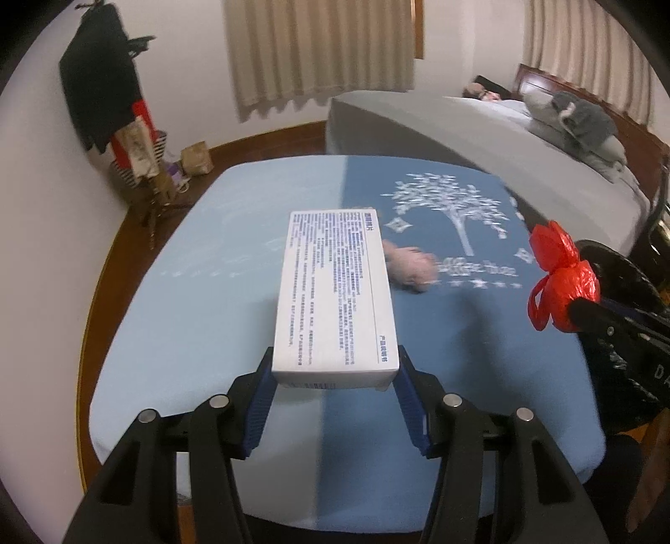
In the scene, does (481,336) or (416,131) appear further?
(416,131)

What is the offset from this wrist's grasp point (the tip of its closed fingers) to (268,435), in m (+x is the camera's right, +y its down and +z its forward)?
(-0.054, 0.088, 0.048)

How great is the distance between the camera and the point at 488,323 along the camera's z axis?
23.1cm

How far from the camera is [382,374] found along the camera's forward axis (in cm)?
10.4

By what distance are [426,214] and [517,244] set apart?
0.488ft

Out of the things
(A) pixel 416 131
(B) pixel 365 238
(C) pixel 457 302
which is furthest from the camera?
(A) pixel 416 131

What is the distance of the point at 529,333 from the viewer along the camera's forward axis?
0.218m

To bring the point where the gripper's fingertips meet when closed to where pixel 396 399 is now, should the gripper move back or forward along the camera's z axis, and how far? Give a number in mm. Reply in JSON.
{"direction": "forward", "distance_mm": 63}

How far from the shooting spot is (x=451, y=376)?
201 mm

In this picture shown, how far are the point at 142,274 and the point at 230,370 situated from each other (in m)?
1.240

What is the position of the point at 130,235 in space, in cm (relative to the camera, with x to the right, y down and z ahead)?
(-124.3, -30.4, 116.8)

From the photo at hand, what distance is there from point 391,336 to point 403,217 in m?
0.272

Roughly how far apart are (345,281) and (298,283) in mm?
23

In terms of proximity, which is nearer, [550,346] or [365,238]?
[365,238]

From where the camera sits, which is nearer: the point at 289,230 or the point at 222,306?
the point at 289,230

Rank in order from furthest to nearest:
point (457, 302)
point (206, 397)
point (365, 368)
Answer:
point (457, 302), point (206, 397), point (365, 368)

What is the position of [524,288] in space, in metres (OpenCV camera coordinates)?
(0.236, 0.004, 0.256)

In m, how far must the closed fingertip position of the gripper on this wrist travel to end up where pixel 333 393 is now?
0.090

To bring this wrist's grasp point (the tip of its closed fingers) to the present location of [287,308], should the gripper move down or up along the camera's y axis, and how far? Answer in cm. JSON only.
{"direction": "up", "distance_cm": 2.4}

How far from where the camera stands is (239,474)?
0.155 metres

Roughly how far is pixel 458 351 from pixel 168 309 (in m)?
0.323

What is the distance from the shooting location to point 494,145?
2.354 feet

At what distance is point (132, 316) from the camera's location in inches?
10.15

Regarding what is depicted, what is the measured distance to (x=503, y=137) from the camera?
83.2cm

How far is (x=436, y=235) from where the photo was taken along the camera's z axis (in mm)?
318

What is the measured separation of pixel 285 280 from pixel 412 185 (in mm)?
359

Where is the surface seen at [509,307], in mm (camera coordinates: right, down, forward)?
(197, 25, 241)
